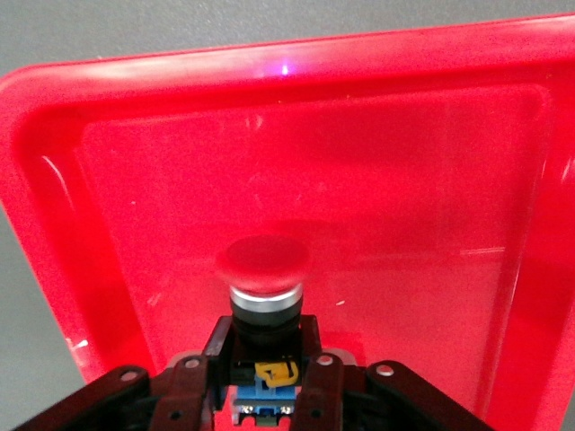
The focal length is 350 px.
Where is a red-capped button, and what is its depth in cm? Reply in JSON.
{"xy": [264, 265], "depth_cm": 13.5}
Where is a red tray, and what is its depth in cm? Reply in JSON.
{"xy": [411, 152], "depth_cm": 16.2}
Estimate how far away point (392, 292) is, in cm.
19.5
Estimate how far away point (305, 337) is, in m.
0.14
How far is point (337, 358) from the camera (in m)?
0.12
